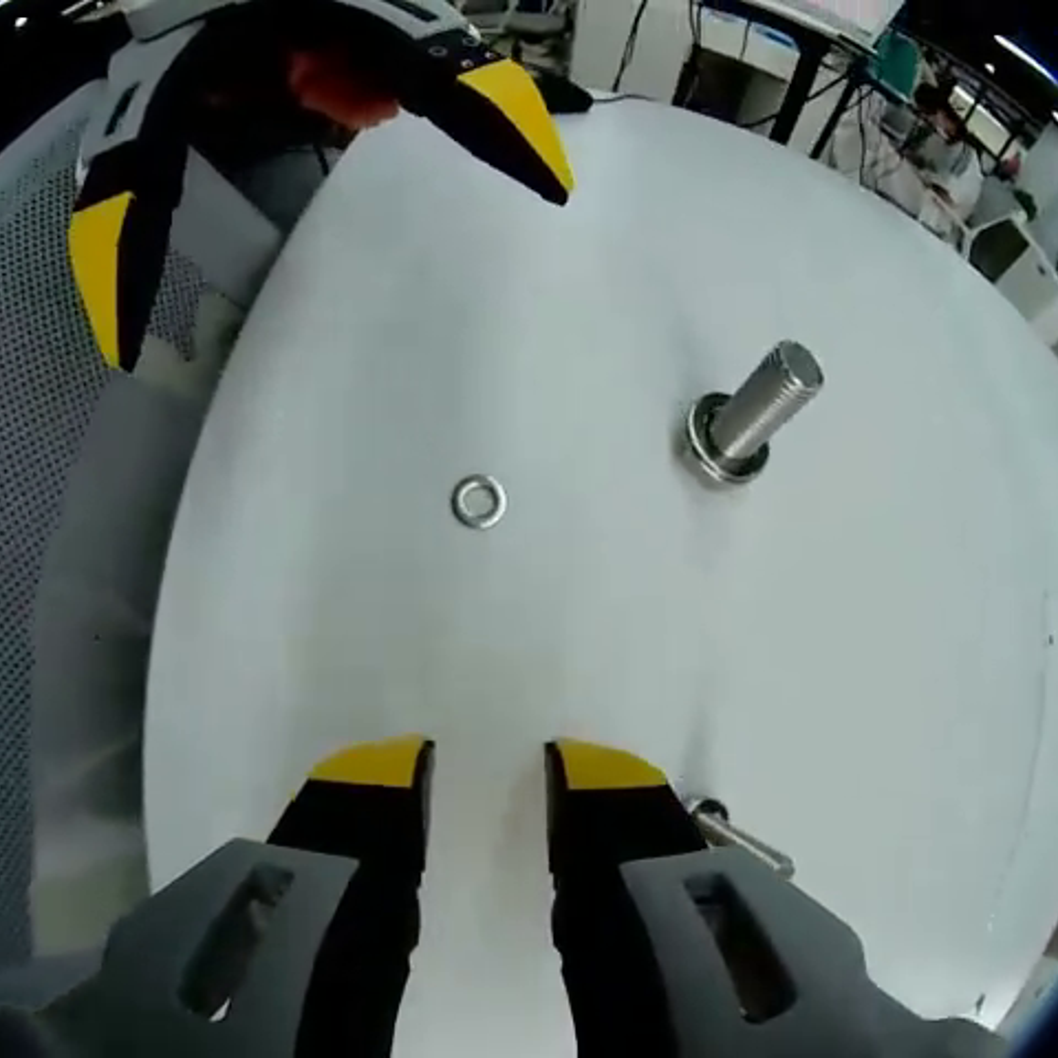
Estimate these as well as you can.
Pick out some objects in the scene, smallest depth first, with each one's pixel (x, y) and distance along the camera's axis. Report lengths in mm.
large metal bolt: [710, 818], 123 mm
large metal bolt: [728, 435], 140 mm
silver metal ring: [472, 486], 163 mm

